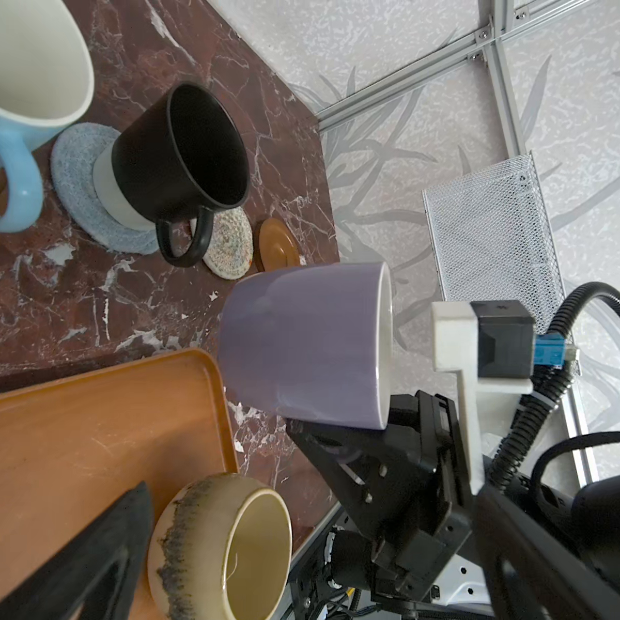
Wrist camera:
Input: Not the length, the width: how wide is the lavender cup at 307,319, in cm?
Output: About 10.7 centimeters, judging by the image.
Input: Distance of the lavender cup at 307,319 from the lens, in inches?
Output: I'd estimate 6.9 inches.
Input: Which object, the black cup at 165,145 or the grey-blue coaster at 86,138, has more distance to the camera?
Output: The grey-blue coaster is more distant.
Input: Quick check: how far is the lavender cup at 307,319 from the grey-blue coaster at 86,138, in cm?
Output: It's about 25.7 centimeters.
